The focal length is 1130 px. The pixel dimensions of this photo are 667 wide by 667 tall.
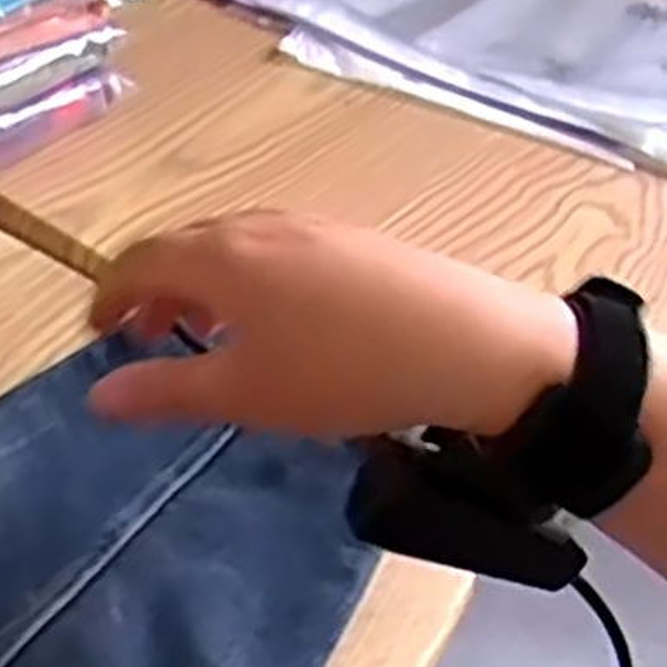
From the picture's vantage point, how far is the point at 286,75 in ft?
2.25

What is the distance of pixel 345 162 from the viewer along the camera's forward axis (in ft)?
2.02

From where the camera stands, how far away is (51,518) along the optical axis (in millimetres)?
414

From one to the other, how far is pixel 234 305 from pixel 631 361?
0.360 ft

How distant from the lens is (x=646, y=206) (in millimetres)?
660

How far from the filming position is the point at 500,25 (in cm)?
80.1

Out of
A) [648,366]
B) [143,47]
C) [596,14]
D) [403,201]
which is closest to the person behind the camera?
[648,366]

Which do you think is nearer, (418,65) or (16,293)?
(16,293)

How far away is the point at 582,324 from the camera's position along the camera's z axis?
0.998ft

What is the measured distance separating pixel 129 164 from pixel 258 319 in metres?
0.31

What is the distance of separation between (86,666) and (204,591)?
0.05 meters

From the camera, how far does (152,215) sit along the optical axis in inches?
22.20

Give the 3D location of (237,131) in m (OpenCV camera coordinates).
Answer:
(-0.053, -0.113, 0.628)

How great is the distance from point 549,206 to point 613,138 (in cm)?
9.1

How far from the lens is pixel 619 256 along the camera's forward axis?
608mm

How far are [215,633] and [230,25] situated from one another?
0.45 meters

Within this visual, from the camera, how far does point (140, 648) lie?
38.6cm

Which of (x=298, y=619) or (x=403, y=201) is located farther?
(x=403, y=201)

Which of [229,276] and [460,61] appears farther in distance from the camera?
[460,61]

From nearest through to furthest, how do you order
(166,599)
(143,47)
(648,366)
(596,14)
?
(648,366), (166,599), (143,47), (596,14)

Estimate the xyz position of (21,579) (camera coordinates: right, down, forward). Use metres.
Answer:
(-0.108, 0.085, 0.392)

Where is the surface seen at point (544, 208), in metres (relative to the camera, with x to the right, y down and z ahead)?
(0.119, -0.071, 0.639)

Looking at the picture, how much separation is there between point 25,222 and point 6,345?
8.6 cm
